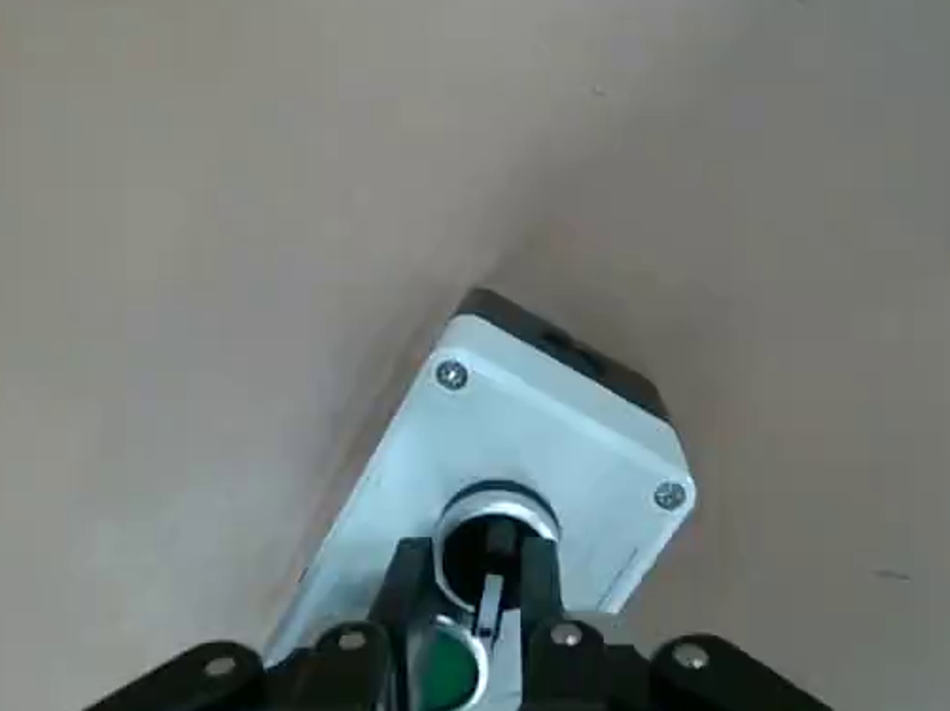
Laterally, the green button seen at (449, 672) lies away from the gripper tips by 0.8 cm to the left.
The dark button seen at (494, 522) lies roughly 1.0 cm from the fingertips.
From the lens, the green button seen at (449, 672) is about 16.4 cm away.
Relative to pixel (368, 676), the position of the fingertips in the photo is higher.
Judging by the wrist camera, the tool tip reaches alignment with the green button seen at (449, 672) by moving down.
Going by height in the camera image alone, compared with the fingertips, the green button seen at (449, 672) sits lower.
